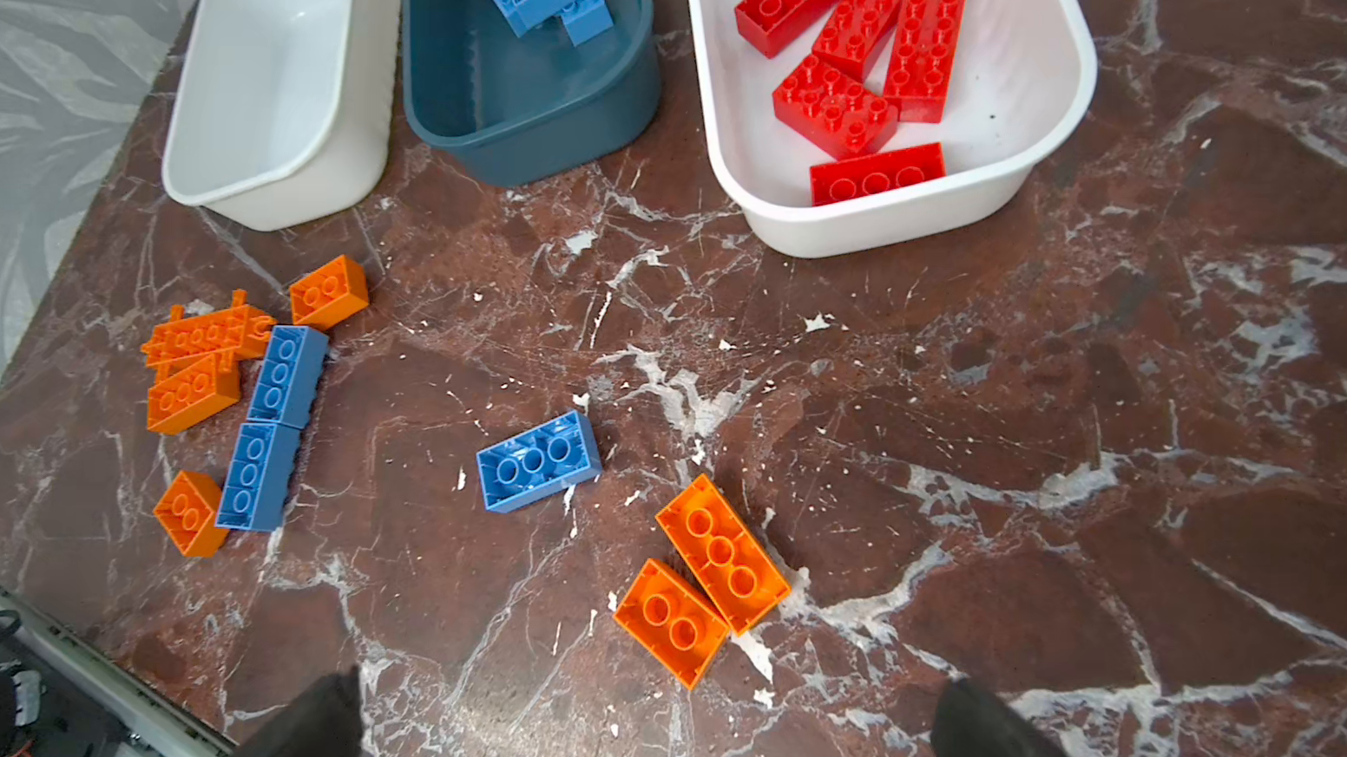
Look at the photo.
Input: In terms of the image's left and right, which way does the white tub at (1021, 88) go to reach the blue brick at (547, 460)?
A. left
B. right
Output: A
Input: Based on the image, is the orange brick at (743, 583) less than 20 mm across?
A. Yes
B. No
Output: B
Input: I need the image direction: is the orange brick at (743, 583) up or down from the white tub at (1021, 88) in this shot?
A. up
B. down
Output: B
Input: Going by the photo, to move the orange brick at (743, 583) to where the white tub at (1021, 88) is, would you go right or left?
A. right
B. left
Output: A
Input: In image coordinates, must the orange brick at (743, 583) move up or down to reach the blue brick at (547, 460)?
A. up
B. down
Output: A
